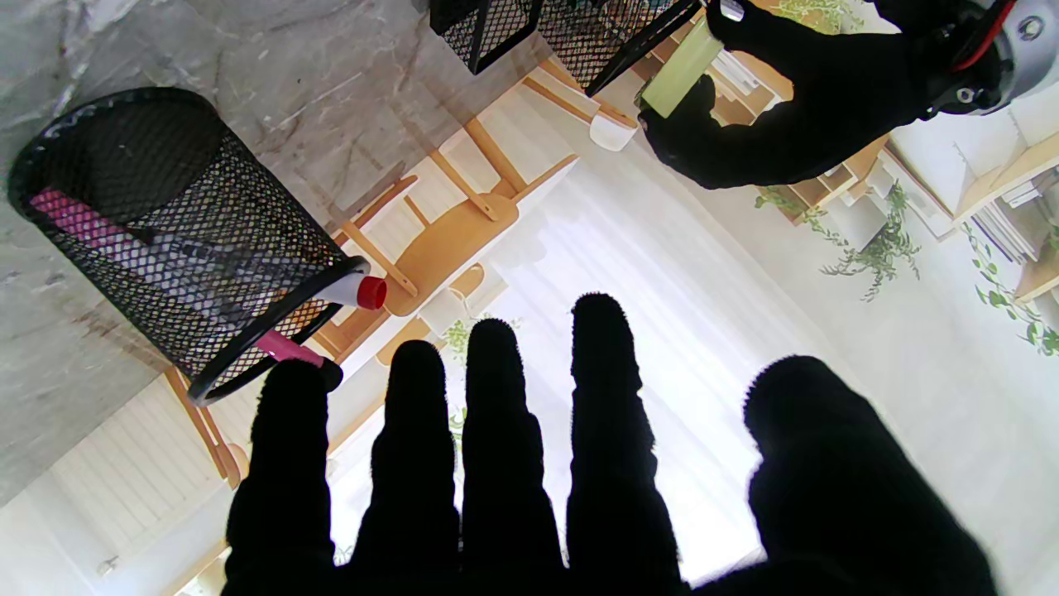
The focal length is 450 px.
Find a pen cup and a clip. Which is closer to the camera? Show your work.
Pen cup: pixel (167, 240), depth ≈ 17.8 cm
Clip: pixel (682, 71), depth ≈ 24.8 cm
Compare the depths: 17.8 < 24.8
Closer to the camera: pen cup
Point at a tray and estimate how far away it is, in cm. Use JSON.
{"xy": [571, 25], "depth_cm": 24.8}
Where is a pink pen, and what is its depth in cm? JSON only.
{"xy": [74, 219], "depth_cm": 16.1}
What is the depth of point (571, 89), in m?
0.525
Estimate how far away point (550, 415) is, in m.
0.455
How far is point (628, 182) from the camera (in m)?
0.506
